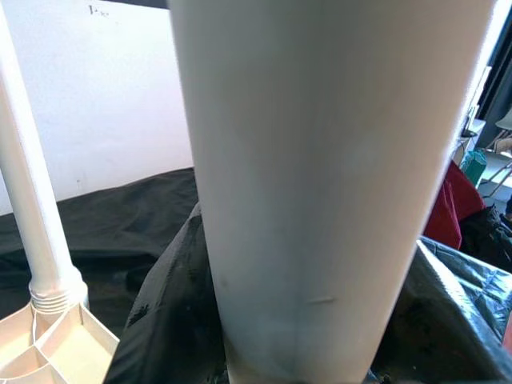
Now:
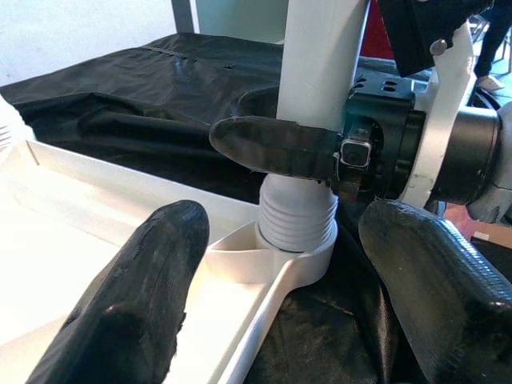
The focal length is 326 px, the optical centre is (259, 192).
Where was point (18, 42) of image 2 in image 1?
[90, 179]
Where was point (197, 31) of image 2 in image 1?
hidden
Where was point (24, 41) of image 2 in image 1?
[95, 178]
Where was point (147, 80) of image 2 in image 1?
hidden
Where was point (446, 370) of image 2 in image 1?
on the gripper
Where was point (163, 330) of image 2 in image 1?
on the gripper
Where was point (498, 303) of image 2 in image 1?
on the gripper
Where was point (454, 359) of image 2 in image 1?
on the gripper
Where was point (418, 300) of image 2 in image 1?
on the gripper
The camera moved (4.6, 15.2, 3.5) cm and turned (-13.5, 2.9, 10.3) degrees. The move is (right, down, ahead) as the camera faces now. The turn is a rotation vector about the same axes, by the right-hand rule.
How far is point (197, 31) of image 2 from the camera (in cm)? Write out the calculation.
In image 1: hidden, so can't triangulate
Estimated depth ≈ 83.4 cm
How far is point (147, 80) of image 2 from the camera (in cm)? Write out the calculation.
In image 1: hidden, so can't triangulate
Estimated depth ≈ 47.5 cm
